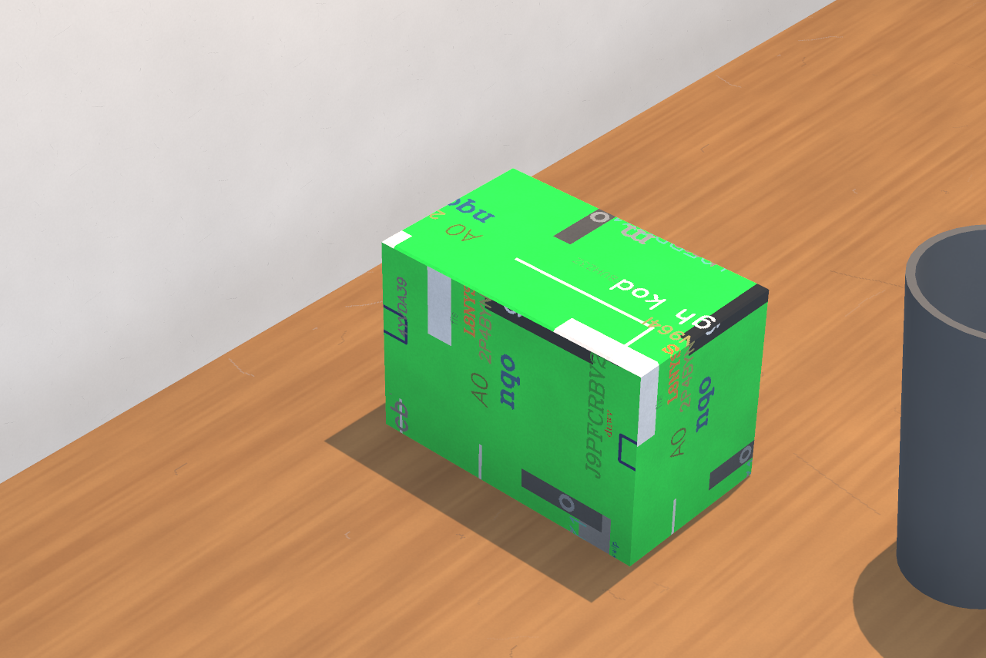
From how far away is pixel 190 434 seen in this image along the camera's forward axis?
789 millimetres

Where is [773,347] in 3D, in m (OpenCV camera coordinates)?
(0.108, 0.007, 0.836)

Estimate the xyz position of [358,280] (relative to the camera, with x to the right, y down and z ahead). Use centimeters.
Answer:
(-5.4, -2.0, 87.2)

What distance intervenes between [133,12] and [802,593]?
0.307 meters

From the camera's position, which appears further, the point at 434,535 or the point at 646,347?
the point at 434,535

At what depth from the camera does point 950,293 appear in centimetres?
70.3

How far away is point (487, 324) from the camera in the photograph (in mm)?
727

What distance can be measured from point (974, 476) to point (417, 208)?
33.3cm

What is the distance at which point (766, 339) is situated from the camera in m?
0.840

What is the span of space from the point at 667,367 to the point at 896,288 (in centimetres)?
20.6

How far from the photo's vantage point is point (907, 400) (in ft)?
2.262

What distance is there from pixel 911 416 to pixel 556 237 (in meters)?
0.140

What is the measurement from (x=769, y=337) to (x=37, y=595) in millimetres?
297

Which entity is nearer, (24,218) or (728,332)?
(728,332)

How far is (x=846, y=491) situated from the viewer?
0.765 m

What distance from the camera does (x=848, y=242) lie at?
2.945ft

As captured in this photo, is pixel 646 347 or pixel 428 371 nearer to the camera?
pixel 646 347

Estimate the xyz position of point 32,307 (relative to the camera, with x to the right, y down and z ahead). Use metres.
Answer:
(-0.167, -0.008, 0.789)

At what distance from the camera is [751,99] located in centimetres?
99.6

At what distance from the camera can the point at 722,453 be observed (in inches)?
29.46

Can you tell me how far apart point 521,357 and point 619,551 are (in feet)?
0.241
